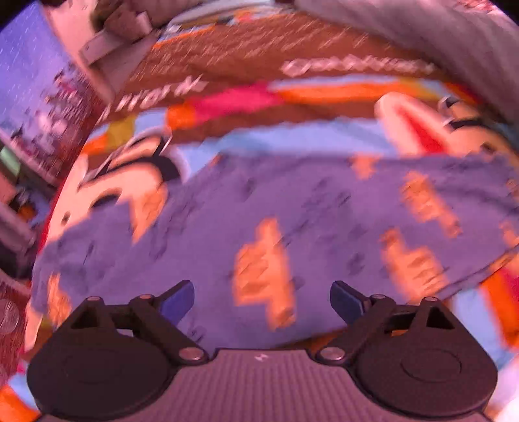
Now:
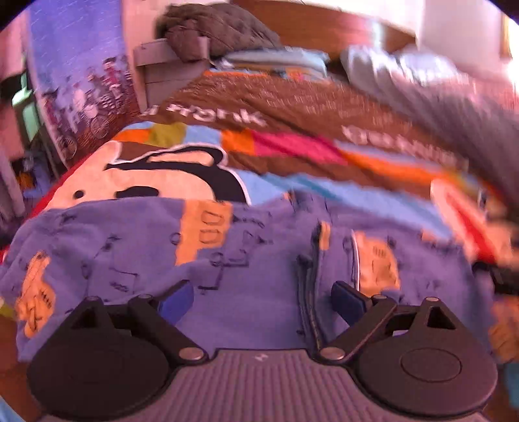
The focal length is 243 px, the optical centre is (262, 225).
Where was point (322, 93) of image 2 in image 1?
[269, 30]
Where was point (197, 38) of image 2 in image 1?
[134, 18]
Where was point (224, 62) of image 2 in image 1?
[170, 28]
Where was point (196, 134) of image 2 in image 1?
[144, 122]
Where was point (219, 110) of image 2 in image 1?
[165, 87]
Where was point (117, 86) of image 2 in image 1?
[75, 93]
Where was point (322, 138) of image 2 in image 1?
[261, 82]
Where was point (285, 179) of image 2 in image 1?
[219, 141]
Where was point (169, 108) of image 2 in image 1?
[120, 103]
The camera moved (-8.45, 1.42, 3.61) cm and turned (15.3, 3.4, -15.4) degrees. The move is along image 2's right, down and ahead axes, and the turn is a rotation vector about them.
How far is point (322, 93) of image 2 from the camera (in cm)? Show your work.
In image 1: (269, 30)
Lens distortion: too large to triangulate
Depth by eye: about 78.0 cm
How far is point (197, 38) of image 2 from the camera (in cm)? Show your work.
In image 1: (134, 18)
Lens distortion: too large to triangulate
Depth by eye: about 92.3 cm
